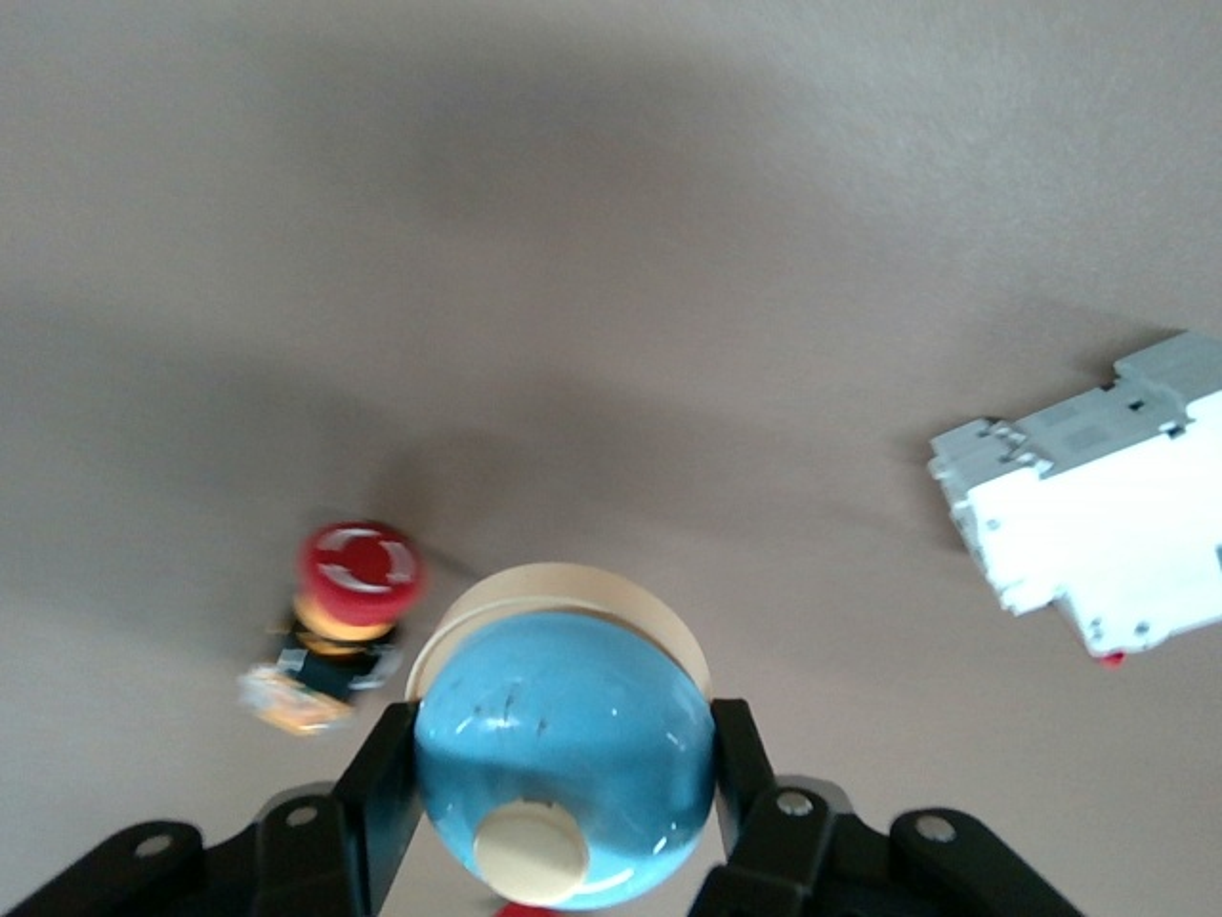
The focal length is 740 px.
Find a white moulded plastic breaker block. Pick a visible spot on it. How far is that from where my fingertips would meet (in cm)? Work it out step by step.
Where the fingertips would meet: pixel (566, 730), depth: about 16.4 cm
White moulded plastic breaker block: pixel (1098, 497), depth: about 18.4 cm
Ahead = object depth - fingertip depth = 18.4 - 16.4 = 2.0 cm
Right of the fingertips: about 13.2 cm
Down from the fingertips: about -5.1 cm
Total distance = sqrt(ahead^2 + right^2 + down^2) = sqrt(2.0^2 + 13.2^2 + (-5.1)^2) = 14.3 cm
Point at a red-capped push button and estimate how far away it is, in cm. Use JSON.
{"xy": [344, 602], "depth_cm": 22.6}
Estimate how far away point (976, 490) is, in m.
0.187
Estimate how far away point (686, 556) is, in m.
0.243
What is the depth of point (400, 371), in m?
0.228
